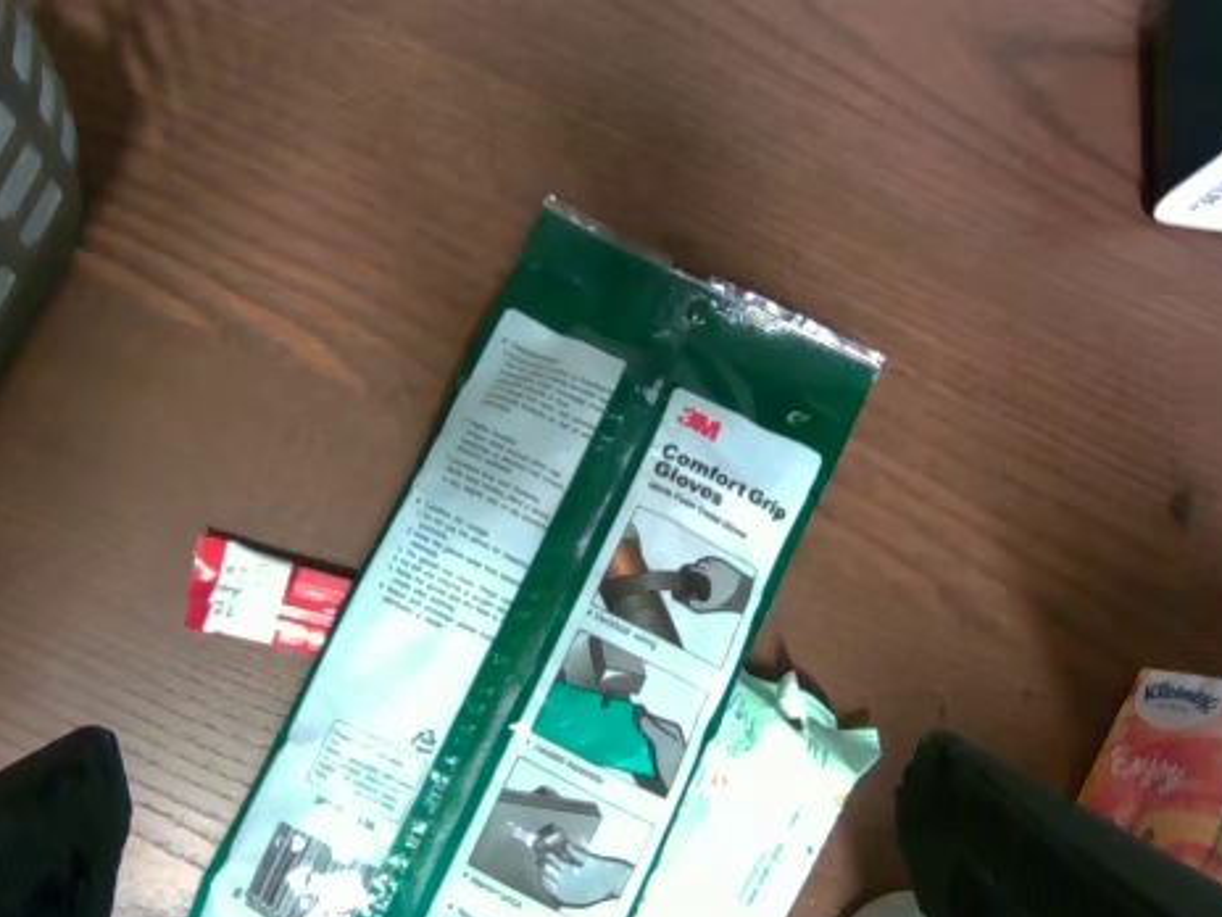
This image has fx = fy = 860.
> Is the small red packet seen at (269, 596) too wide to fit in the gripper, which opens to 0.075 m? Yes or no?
No.
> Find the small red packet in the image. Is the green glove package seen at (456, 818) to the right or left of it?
Right.
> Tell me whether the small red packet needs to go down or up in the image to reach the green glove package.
Down.
